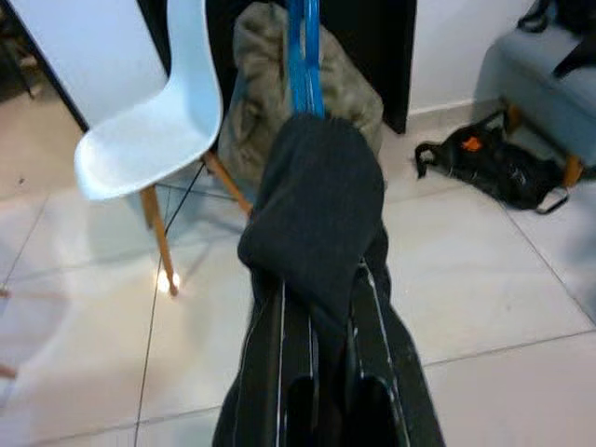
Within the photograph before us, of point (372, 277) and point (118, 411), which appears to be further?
point (118, 411)

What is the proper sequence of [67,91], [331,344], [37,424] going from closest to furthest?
[331,344] → [37,424] → [67,91]

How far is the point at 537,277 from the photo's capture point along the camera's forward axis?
948mm

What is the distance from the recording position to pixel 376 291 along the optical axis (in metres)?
0.080

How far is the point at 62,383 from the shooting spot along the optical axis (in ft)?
3.011

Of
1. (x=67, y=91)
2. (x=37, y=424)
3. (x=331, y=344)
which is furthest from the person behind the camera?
(x=67, y=91)

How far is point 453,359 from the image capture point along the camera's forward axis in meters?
0.844

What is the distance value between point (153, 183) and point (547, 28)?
1223 millimetres

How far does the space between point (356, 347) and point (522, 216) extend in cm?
118.9

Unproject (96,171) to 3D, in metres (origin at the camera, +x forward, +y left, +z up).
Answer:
(0.898, 0.508, 0.115)

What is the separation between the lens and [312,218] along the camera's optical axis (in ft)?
0.274

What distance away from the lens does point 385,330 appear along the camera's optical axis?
71mm

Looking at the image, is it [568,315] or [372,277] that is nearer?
[372,277]

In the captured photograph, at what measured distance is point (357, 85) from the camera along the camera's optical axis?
99.1cm

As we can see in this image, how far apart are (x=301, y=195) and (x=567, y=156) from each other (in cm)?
131.2

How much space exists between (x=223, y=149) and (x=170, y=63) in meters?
0.345

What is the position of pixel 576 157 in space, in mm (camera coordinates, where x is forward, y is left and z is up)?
(1100, -774, 178)

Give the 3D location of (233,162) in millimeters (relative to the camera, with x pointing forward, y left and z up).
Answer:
(1077, 213, 163)

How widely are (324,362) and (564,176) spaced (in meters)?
1.301

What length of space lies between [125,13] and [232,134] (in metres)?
0.456

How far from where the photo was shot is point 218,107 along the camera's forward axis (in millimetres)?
924

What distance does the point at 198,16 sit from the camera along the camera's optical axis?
874 millimetres

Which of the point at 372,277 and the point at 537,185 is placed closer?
the point at 372,277
